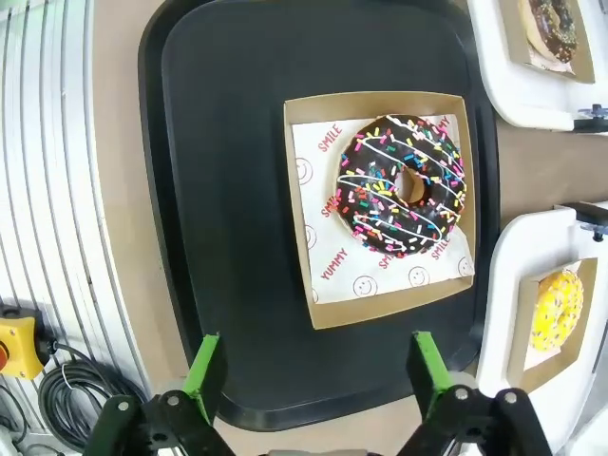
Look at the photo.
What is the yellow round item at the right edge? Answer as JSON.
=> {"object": "donut with yellow icing"}
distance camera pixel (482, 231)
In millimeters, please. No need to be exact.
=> 242 millimeters
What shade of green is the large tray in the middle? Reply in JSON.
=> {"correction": "the large tray is not green", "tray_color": "black"}
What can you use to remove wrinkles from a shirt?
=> An iron or a steamer.
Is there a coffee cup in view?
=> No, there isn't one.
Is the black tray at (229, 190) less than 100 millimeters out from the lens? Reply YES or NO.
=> NO
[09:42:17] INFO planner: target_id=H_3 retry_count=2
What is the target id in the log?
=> The target id is H_3.
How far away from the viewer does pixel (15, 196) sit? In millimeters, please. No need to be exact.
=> 321 millimeters
